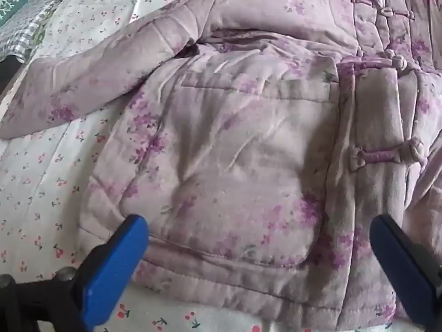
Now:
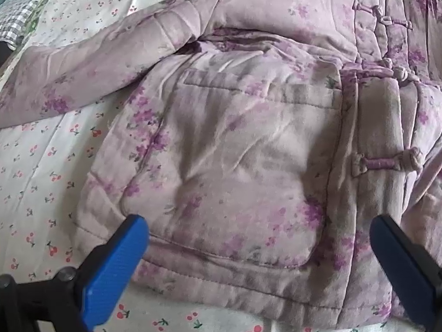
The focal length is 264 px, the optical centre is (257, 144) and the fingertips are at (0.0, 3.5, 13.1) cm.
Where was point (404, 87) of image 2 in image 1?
[404, 76]
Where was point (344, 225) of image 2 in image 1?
[342, 222]
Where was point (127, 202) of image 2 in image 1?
[126, 203]
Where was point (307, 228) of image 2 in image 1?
[304, 226]
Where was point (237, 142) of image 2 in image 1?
[232, 140]
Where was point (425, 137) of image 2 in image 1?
[427, 127]
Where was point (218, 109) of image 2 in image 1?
[214, 108]
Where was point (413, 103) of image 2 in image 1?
[413, 92]
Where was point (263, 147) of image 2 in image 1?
[258, 144]
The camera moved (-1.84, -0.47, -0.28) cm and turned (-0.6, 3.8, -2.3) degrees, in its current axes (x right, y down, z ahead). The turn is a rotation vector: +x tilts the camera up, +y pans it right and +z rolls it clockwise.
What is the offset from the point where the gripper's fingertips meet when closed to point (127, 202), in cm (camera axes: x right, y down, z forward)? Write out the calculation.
Match in image 1: (126, 203)
Lens distortion: large, but it has little effect on this depth
With the camera's turn undone = (126, 203) rotated by (0.6, -3.8, 2.3) degrees = (101, 196)
Shift in x = 101 - 127 = -26 px
Pixels from centre = 101 - 257 = -156 px
Depth = (focal length · move right - pixels from centre · move ahead) / shift = (264 · (-1.84) - (-156) · (-0.28)) / (-26) = (-485.76 - 43.68) / (-26) = -529.44 / (-26) = 20.4 cm
Right of the camera ≈ -11.3 cm
Down from the camera ≈ 5.0 cm
Offset = (right, down, depth) - fingertips = (-11.3, 5.0, 20.4) - (0.0, 3.5, 13.1) = (-11.3, 1.5, 7.3) cm
Between the fingers? no
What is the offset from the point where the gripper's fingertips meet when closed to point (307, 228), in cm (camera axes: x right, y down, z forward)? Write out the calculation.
Match in image 1: (304, 226)
Lens distortion: small
With the camera's turn undone = (304, 226) rotated by (0.6, -3.8, 2.3) degrees = (283, 224)
Shift in x = 283 - 307 = -24 px
Pixels from centre = 283 - 257 = 26 px
Depth = (focal length · move right - pixels from centre · move ahead) / shift = (264 · (-1.84) - 26 · (-0.28)) / (-24) = (-485.76 - (-7.28)) / (-24) = -478.48 / (-24) = 19.9 cm
Right of the camera ≈ 4.0 cm
Down from the camera ≈ 6.7 cm
Offset = (right, down, depth) - fingertips = (4.0, 6.7, 19.9) - (0.0, 3.5, 13.1) = (4.0, 3.2, 6.8) cm
Between the fingers? no
